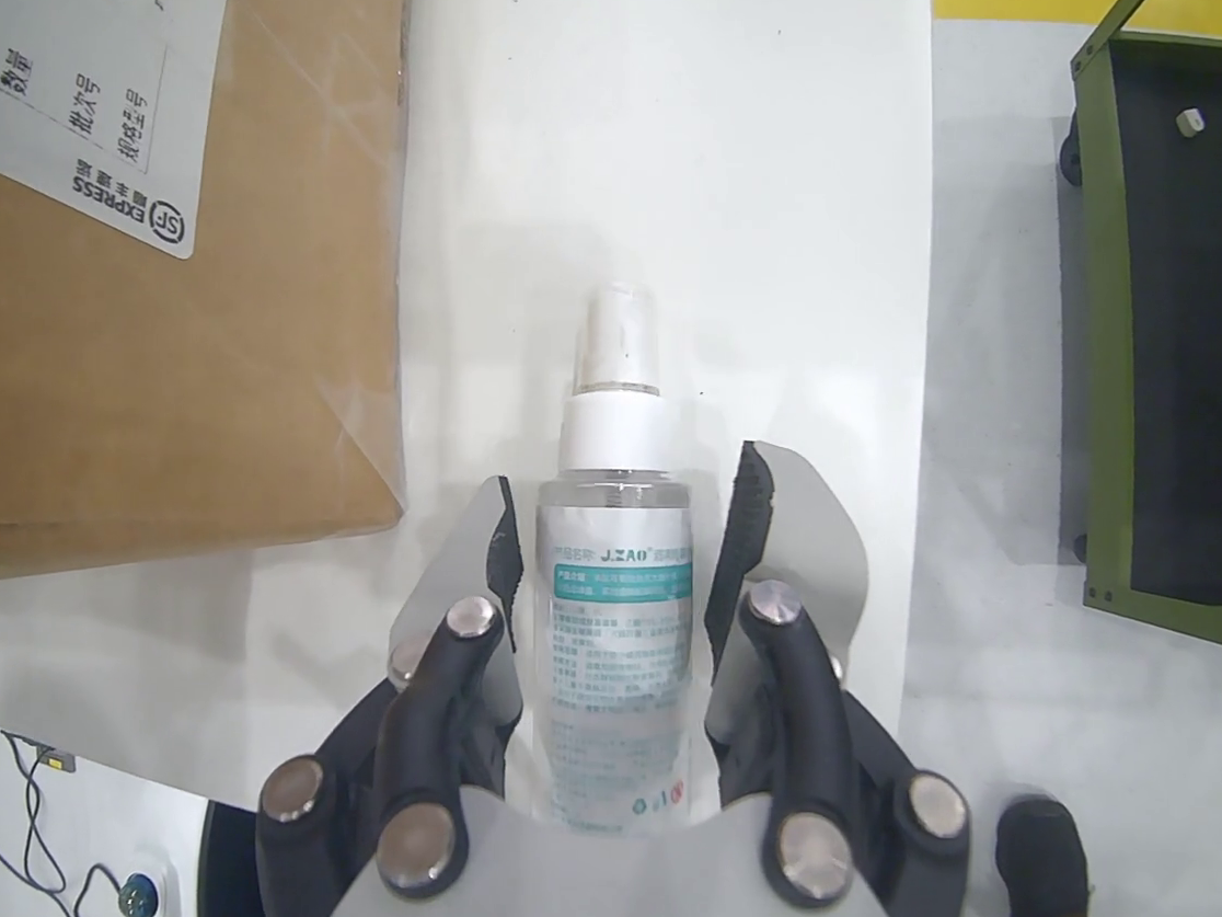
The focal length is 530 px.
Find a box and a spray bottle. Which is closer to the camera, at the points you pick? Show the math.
Box: at (138, 399), depth ≈ 8.7 cm
Spray bottle: at (610, 523), depth ≈ 11.6 cm
Depths: 8.7 < 11.6
Closer to the camera: box
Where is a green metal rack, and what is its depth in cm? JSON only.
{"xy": [1131, 170], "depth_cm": 54.5}
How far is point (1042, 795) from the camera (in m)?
0.664
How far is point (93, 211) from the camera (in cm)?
7.8
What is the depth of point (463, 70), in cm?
16.4
